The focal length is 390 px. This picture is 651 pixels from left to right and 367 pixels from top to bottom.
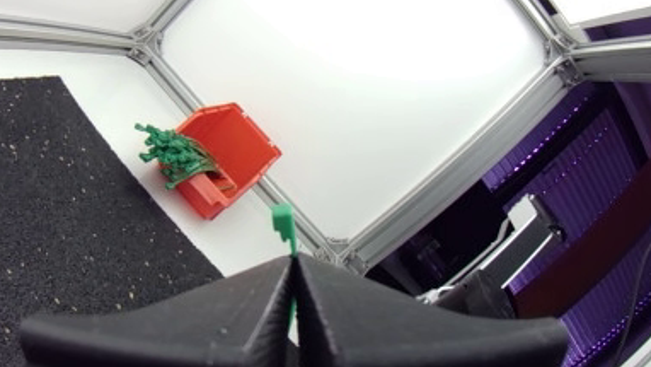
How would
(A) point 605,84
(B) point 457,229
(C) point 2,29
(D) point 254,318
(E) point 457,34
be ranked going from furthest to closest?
1. (A) point 605,84
2. (B) point 457,229
3. (E) point 457,34
4. (C) point 2,29
5. (D) point 254,318

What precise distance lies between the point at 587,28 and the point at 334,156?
65.4cm

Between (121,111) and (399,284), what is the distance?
1214 millimetres

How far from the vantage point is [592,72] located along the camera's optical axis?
68.2 centimetres

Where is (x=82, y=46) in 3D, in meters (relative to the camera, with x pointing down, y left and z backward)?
(-0.259, 0.463, -0.602)

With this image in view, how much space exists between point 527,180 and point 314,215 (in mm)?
2124

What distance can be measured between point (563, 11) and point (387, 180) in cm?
56.9

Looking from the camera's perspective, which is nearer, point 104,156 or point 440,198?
point 104,156

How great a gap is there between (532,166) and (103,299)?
9.037 feet

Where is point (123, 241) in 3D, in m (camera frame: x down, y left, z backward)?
(0.071, 0.233, -0.404)

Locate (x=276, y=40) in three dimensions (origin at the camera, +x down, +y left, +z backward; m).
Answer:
(-0.321, 0.106, -0.820)

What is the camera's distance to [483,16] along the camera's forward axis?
0.769 m

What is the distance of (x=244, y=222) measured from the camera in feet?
2.374

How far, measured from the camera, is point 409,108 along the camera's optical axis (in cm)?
83.6

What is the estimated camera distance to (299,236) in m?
0.897

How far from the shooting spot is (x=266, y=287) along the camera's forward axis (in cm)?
7.7

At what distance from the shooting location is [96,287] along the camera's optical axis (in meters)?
0.326

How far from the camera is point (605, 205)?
8.184 feet

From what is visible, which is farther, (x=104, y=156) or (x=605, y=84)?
(x=605, y=84)

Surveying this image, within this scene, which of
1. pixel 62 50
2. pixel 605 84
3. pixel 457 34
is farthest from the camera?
pixel 605 84

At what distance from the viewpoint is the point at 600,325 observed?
9.015 ft

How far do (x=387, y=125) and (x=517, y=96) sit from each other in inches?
12.30
